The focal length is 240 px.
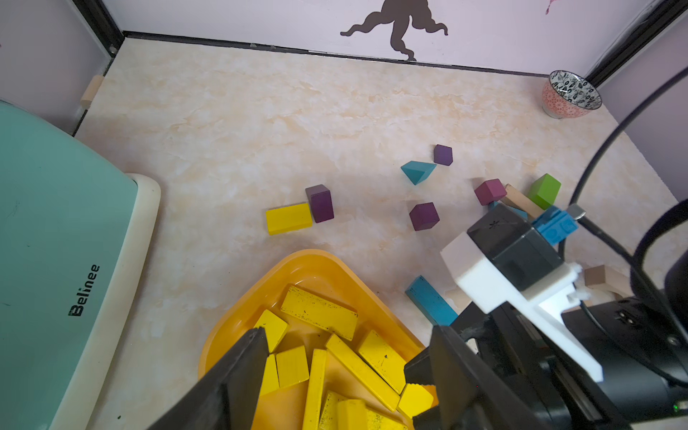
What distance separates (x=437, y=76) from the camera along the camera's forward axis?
0.562 meters

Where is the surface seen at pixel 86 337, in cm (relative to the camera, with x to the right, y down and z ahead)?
(-23.9, 11.3, 22.1)

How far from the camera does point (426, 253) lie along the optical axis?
360mm

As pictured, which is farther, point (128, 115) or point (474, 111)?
point (474, 111)

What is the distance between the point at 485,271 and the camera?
0.120 m

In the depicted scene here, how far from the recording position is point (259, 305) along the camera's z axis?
0.894ft

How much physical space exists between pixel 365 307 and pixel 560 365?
0.178 m

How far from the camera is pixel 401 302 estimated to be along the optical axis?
1.062 ft

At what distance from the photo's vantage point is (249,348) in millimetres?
82

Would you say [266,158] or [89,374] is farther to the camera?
[266,158]

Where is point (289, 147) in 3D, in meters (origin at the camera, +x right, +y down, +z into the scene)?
(-0.096, -0.092, 0.404)

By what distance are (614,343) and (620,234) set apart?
450mm

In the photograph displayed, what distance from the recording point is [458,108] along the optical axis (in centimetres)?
52.1

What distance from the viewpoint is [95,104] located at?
378 millimetres

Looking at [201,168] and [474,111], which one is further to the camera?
[474,111]

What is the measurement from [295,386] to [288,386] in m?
0.029

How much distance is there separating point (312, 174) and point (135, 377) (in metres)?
0.302

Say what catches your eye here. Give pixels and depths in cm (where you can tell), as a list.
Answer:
- tray [238,328]
- purple block [320,203]: 34.5 cm
- desk [261,111]: 42.9 cm
